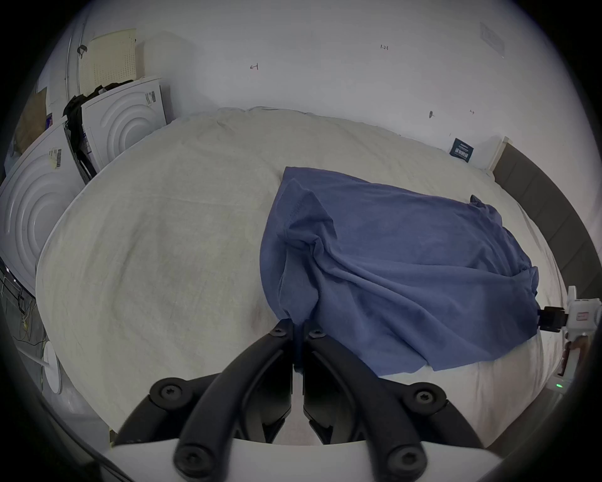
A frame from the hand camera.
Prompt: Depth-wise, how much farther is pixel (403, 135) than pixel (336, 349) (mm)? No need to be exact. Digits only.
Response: 700

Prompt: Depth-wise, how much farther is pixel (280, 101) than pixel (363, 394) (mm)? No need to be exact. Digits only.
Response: 713

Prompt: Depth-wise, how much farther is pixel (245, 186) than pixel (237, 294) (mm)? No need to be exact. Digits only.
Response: 103

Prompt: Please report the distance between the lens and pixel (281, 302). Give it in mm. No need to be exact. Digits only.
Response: 139

